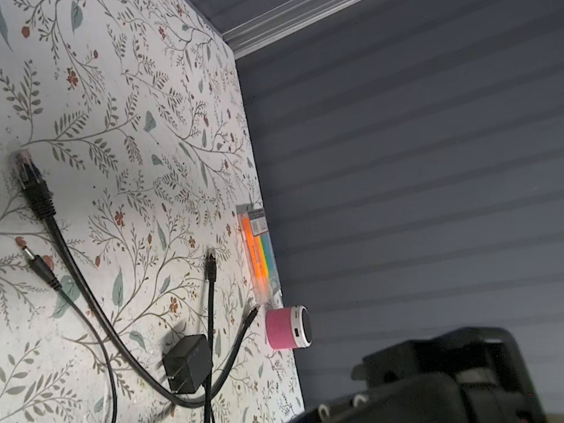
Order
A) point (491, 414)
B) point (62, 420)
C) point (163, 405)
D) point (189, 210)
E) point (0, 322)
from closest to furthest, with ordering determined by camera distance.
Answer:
point (491, 414)
point (0, 322)
point (62, 420)
point (163, 405)
point (189, 210)

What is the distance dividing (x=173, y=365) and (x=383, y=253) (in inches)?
20.52

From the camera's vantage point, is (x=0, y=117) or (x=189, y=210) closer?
(x=0, y=117)

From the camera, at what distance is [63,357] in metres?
0.231

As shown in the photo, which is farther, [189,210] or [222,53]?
[222,53]

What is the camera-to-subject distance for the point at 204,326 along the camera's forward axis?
445mm

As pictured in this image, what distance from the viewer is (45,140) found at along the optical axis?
0.260 meters

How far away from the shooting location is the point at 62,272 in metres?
0.247

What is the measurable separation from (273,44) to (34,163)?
0.665 meters

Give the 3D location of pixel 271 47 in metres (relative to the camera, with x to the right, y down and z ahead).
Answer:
(-0.033, -0.294, 0.839)

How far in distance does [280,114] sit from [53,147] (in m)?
0.600

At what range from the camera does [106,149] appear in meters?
0.333

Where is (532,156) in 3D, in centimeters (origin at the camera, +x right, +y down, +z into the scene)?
(35.4, -7.0, 74.6)

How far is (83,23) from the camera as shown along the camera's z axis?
0.341m

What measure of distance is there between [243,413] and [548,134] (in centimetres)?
59.3

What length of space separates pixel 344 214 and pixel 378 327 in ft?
0.656

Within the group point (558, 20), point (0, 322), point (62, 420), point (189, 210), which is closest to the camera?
point (0, 322)

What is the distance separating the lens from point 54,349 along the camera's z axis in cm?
22.6

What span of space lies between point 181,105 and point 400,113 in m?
0.418

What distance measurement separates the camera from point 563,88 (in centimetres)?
74.0

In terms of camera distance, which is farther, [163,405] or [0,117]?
[163,405]

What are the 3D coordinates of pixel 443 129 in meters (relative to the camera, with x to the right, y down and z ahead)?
(0.244, -0.119, 0.772)

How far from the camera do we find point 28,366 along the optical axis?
0.667ft
